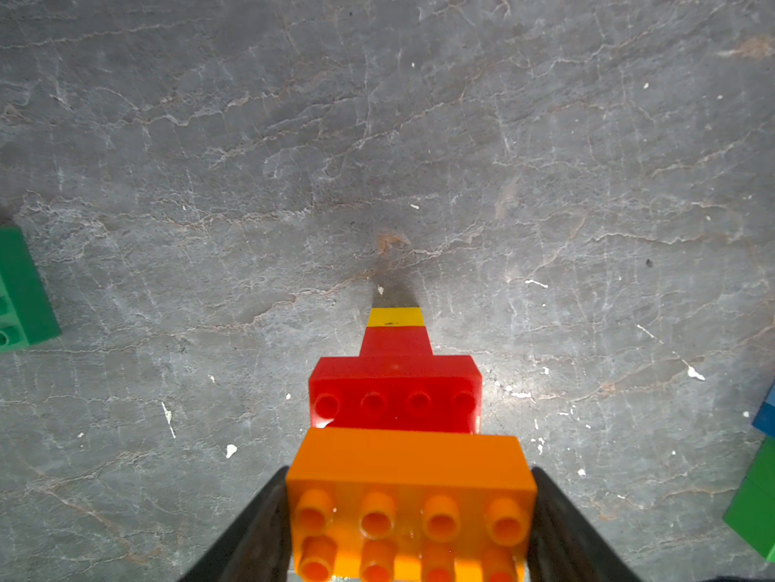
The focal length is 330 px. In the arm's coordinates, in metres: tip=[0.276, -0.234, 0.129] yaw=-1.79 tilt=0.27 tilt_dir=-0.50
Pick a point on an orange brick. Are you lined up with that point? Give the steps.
Orange brick: at (412, 463)
Going straight down, the gripper lands at: (410, 478)
Gap right in the picture ~ 0.000 m
Gap up in the picture ~ 0.011 m
Picture right, in the arm's axes = (cos(yaw), sin(yaw)) = (cos(-1.79), sin(-1.79)) = (-0.217, -0.976)
Picture up, in the arm's axes = (-sin(yaw), cos(yaw)) = (0.976, -0.217)
Move = gap right * picture right + gap up * picture up = 0.000 * (-0.217, -0.976) + 0.011 * (0.976, -0.217) = (0.011, -0.002) m
Goal = tip + move = (0.276, -0.234) + (0.011, -0.002) = (0.287, -0.236) m
Distance to move = sqrt(0.011**2 + (-0.002)**2) = 0.011 m
Lined up (within 0.02 m)? 0.011 < 0.02, so yes
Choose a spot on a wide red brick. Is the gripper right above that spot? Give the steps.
Wide red brick: at (395, 383)
Going straight down, the gripper lands at: (410, 478)
Gap right in the picture ~ -0.003 m
Gap up in the picture ~ 0.014 m
Picture right, in the arm's axes = (cos(yaw), sin(yaw)) = (cos(-1.79), sin(-1.79)) = (-0.217, -0.976)
Picture up, in the arm's axes = (-sin(yaw), cos(yaw)) = (0.976, -0.217)
Move = gap right * picture right + gap up * picture up = -0.003 * (-0.217, -0.976) + 0.014 * (0.976, -0.217) = (0.014, 0.000) m
Goal = tip + move = (0.276, -0.234) + (0.014, 0.000) = (0.290, -0.234) m
Distance to move = sqrt(0.014**2 + 0.000**2) = 0.014 m
Lined up (within 0.02 m)? 0.014 < 0.02, so yes
